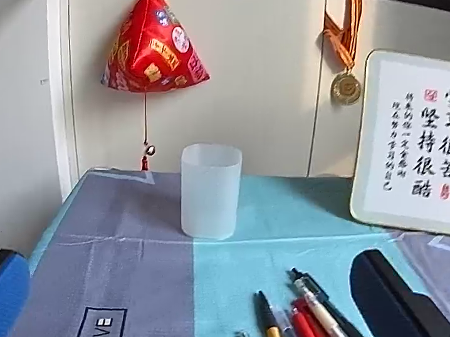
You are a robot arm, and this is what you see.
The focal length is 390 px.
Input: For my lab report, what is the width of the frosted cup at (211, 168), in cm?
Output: Approx. 6.4cm
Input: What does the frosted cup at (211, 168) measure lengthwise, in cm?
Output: Approx. 11.3cm
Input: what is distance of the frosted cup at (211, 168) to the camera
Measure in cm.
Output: Approx. 41.0cm
